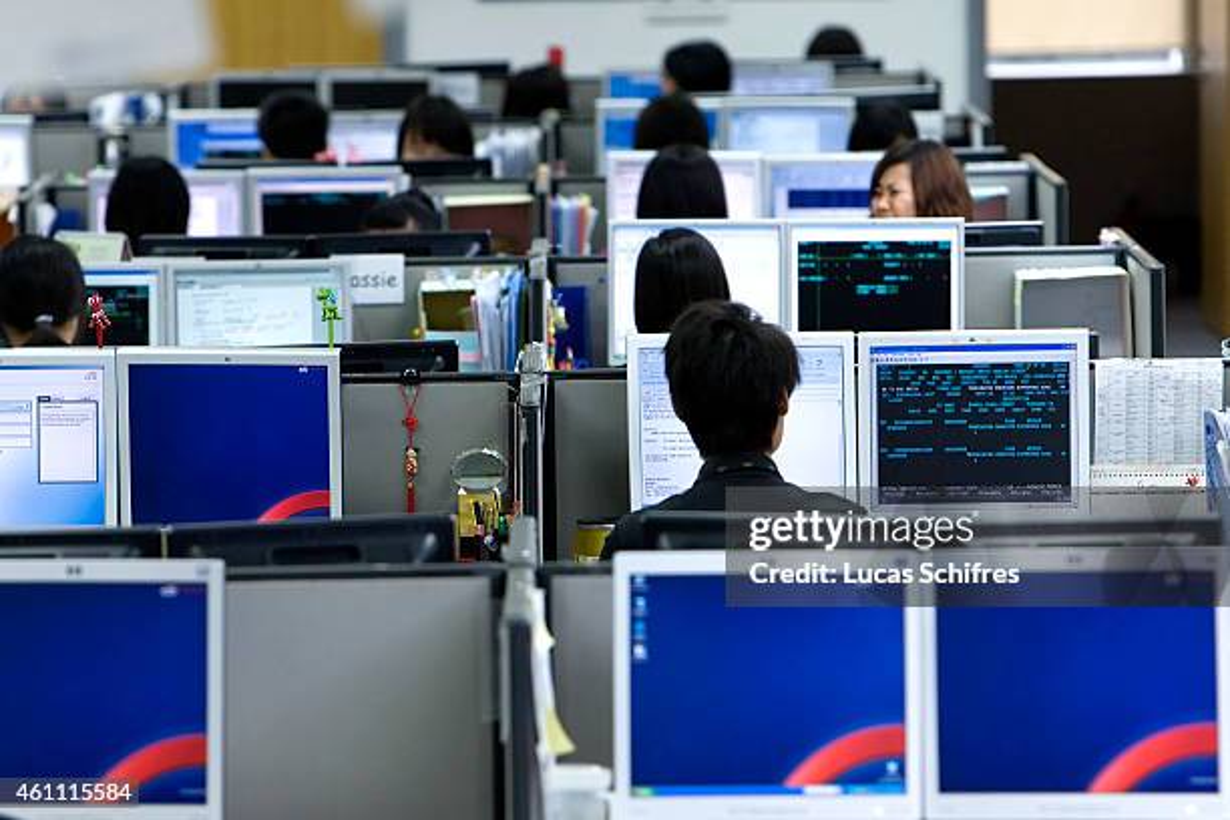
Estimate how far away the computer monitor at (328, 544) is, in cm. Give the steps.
Opposite edges: (166, 544), (455, 538)
Real size ≈ 37.8 cm
Size in the image = √((455 - 166)² + (544 - 538)²) = 289 px
Focal length ≈ 4140 px
Distance = focal length · real size / size in the image = 4140 · 37.8 / 289 = 541.5 cm
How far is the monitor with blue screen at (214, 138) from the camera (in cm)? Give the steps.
Opposite edges: (168, 140), (259, 136)
Real size ≈ 32.7 cm
Size in the image = √((259 - 168)² + (140 - 136)²) = 91 px
Distance = focal length · real size / size in the image = 4140 · 32.7 / 91 = 1487.7 cm
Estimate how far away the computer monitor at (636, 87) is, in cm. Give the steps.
Opposite edges: (603, 84), (661, 86)
Real size ≈ 25.3 cm
Size in the image = √((661 - 603)² + (86 - 84)²) = 58 px
Distance = focal length · real size / size in the image = 4140 · 25.3 / 58 = 1805.9 cm
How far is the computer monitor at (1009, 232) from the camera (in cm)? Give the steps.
Opposite edges: (964, 234), (1043, 233)
Real size ≈ 19.3 cm
Size in the image = √((1043 - 964)² + (234 - 233)²) = 79 px
Distance = focal length · real size / size in the image = 4140 · 19.3 / 79 = 1011.4 cm
